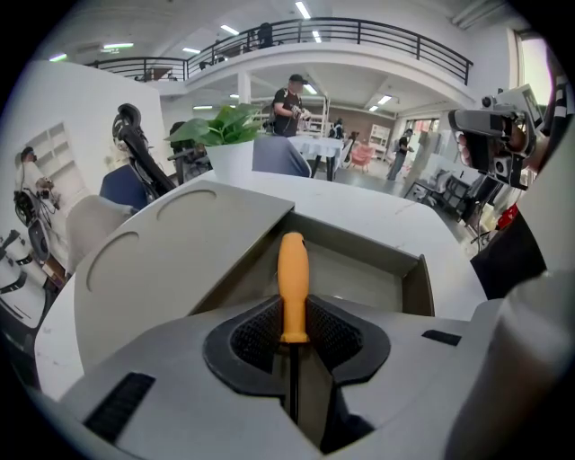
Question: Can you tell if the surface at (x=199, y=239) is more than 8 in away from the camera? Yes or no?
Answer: No

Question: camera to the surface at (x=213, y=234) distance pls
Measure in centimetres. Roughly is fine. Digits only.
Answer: 11

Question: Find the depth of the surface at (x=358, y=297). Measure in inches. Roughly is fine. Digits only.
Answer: 4

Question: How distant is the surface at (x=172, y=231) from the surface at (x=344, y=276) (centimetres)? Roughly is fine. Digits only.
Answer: 18

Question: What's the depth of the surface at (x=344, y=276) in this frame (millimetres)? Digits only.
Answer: 131

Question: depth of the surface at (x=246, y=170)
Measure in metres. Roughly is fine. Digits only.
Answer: 0.29

